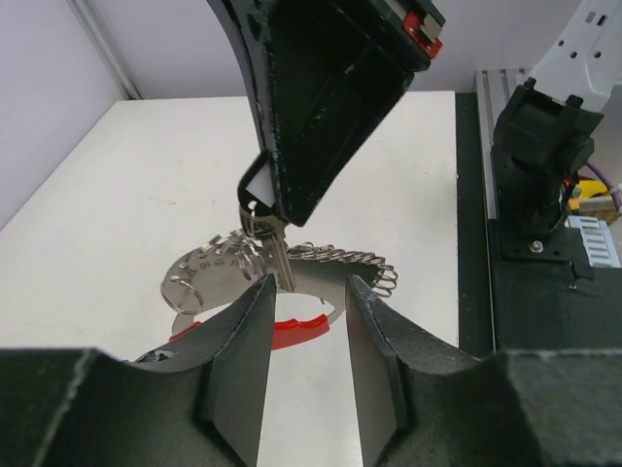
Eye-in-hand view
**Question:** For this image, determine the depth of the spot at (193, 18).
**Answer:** 701 mm.

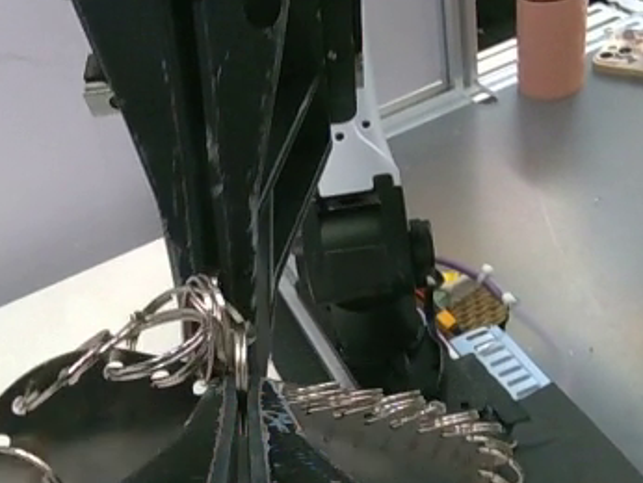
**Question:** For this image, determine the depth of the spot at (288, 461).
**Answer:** 97 mm.

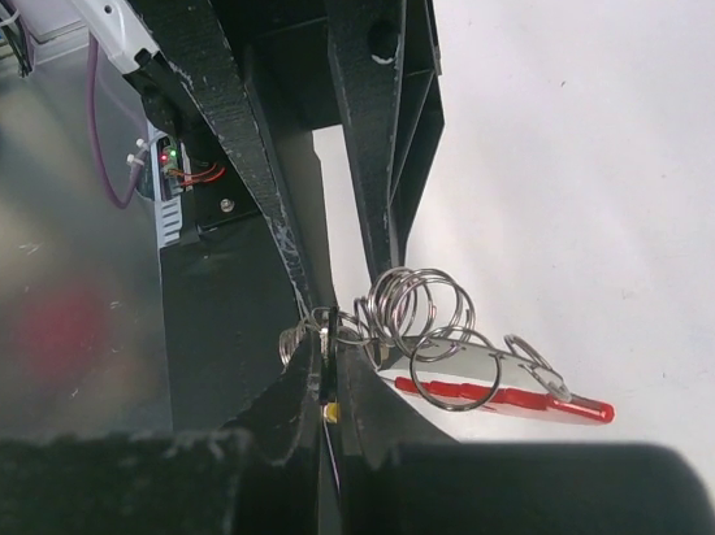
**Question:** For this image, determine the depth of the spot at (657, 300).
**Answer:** 406 mm.

